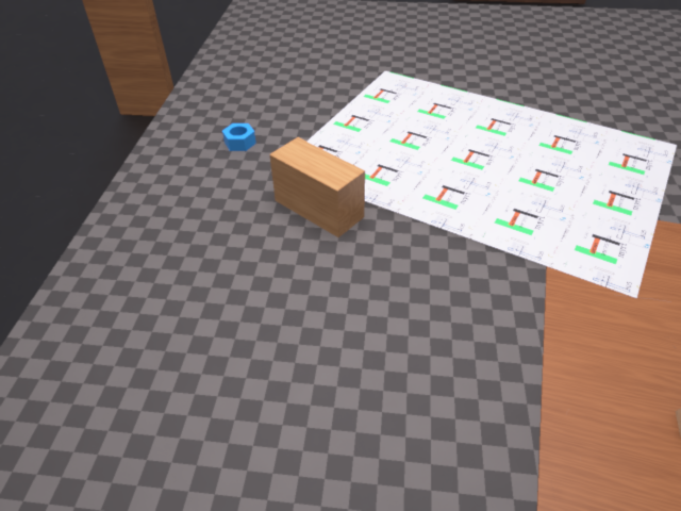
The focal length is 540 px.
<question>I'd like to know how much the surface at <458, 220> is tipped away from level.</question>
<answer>0°</answer>
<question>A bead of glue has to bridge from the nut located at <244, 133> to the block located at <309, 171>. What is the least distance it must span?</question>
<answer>7 cm</answer>
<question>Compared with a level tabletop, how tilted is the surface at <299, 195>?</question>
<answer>90°</answer>
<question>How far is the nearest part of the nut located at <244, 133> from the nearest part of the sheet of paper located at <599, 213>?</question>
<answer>4 cm</answer>
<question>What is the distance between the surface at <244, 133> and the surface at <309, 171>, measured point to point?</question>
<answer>14 cm</answer>
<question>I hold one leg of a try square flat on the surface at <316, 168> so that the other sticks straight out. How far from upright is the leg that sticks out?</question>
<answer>0°</answer>
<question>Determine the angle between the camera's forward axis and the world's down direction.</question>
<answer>45°</answer>
